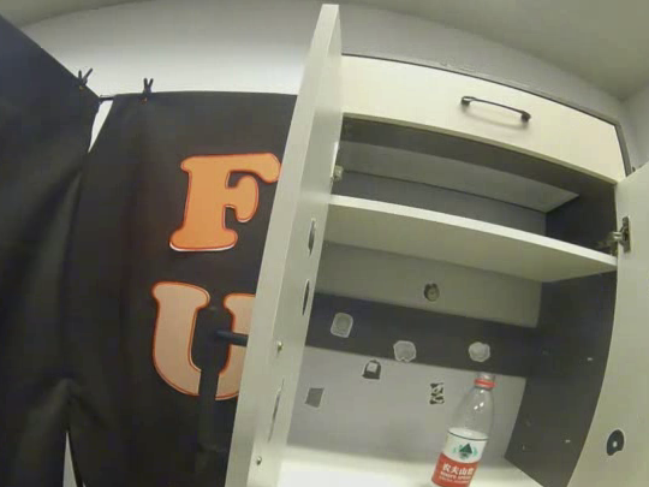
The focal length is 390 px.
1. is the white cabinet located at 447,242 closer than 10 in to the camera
no
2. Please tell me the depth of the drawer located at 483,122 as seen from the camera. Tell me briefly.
22.2 in, roughly.
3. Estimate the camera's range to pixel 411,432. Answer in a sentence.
The camera is 26.4 in from pixel 411,432.
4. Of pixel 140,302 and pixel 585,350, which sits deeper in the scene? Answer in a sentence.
Pixel 140,302 is further.
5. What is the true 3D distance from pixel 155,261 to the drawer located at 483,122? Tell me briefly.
~33.4 in
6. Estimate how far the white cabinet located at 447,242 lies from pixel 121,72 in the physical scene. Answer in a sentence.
The distance is about 52.0 in.
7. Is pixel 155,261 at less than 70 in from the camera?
yes
